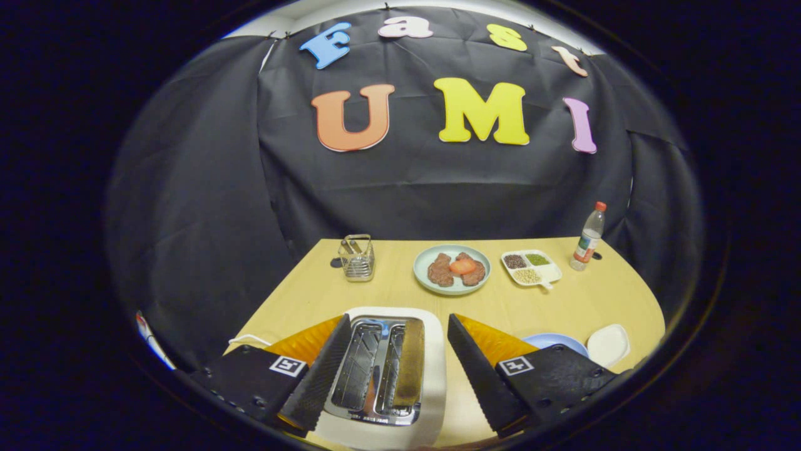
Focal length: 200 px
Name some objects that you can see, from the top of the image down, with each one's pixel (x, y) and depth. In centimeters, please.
1. yellow letter: [504, 104], 54.2 cm
2. orange letter: [332, 134], 62.8 cm
3. metal wire basket: [356, 252], 47.5 cm
4. light blue plate: [427, 257], 57.0 cm
5. red tomato slice: [464, 266], 50.2 cm
6. brown steak: [439, 273], 49.8 cm
7. white divided dish: [550, 273], 43.7 cm
8. brown steak: [472, 278], 46.3 cm
9. light blue plate: [540, 341], 24.7 cm

